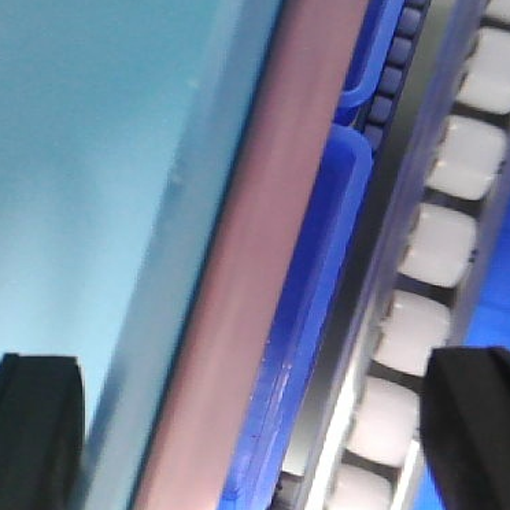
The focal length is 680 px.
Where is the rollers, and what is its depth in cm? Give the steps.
Pixel: (439, 251)
Opposite edges: (428, 282), (453, 211)
Size in the image = √((453 − 428)² + (282 − 211)²) = 75 px
Actual size ≈ 2.8 cm
Distance = focal length × actual size / size in the image = 680 × 2.8 / 75 = 25.4 cm
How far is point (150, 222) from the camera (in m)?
0.22
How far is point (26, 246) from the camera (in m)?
0.22
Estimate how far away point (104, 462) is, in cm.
11.1
